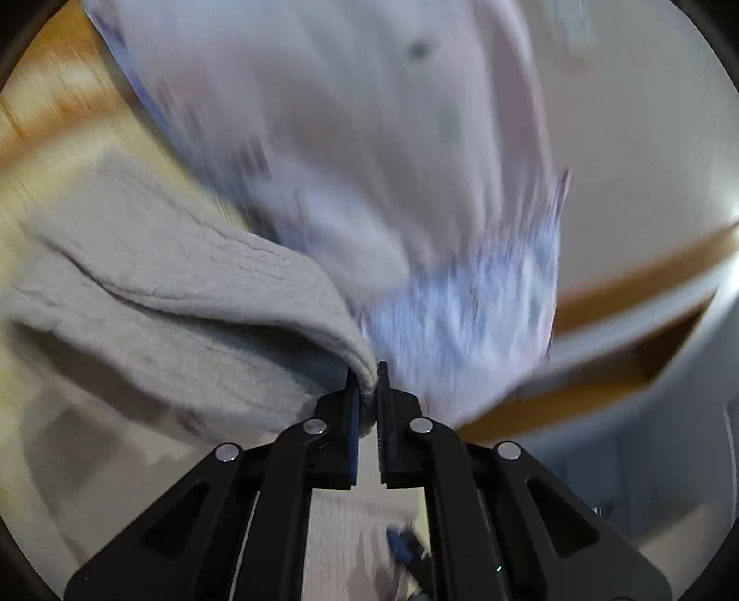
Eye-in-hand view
[INFO] deeper of the point at x=323, y=205 and the point at x=432, y=219: point at x=432, y=219
[INFO] the point at x=610, y=328 camera depth (m): 0.65
[INFO] the point at x=610, y=328 → the point at x=306, y=68 length (m): 0.99
[INFO] far object the point at x=489, y=246 vs the point at x=306, y=68: point at x=489, y=246
[INFO] farther from viewpoint the point at x=330, y=124 vs the point at x=515, y=284: point at x=515, y=284
[INFO] direct distance the point at x=515, y=284–the point at x=330, y=124 (m): 0.36
